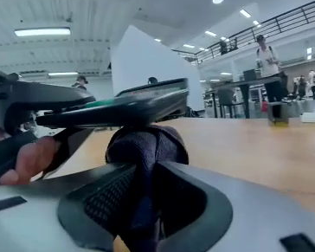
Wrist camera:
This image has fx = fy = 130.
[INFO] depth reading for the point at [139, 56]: 3.49 meters
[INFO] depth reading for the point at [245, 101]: 1.32 meters
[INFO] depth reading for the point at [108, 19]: 2.09 meters
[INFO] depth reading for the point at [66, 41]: 2.53 meters
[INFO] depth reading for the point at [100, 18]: 2.01 meters
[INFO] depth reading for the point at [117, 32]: 2.36 meters
